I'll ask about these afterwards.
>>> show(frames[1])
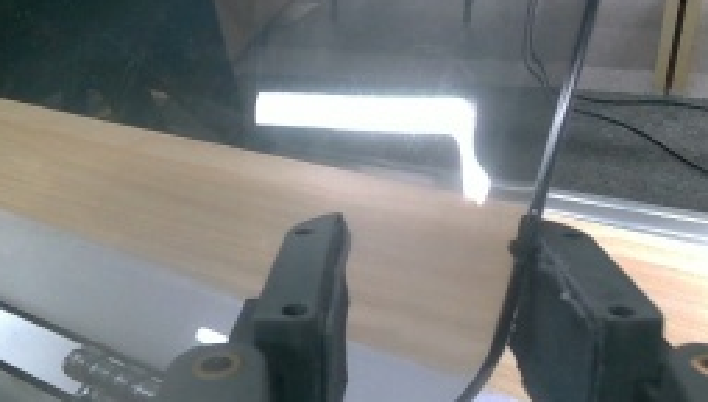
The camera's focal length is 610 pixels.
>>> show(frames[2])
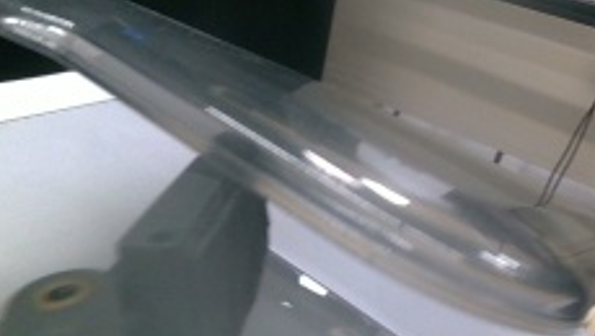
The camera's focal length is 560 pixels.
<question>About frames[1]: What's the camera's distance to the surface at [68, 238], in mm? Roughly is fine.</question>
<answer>174mm</answer>
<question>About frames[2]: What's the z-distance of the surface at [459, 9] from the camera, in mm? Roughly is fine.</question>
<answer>1439mm</answer>
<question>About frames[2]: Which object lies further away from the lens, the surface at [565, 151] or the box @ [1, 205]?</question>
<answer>the surface at [565, 151]</answer>
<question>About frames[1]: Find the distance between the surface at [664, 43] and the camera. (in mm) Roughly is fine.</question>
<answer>1230mm</answer>
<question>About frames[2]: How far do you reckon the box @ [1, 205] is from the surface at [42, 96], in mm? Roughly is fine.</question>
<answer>276mm</answer>
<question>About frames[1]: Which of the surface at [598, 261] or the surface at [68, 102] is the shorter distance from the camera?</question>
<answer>the surface at [598, 261]</answer>
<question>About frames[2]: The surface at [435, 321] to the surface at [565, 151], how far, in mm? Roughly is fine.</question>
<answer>1219mm</answer>
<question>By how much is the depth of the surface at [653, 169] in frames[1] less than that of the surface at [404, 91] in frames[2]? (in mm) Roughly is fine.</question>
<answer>481mm</answer>
